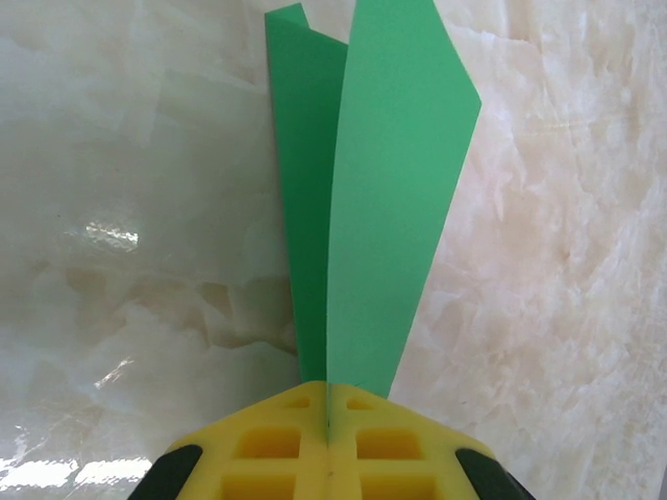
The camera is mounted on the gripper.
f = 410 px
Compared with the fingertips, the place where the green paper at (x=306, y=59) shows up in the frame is higher.
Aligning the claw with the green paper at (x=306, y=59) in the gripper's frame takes 0.01 metres to the left and 0.07 metres up.
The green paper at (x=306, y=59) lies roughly 0.11 metres from the fingertips.
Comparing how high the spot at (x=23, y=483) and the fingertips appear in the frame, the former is lower.
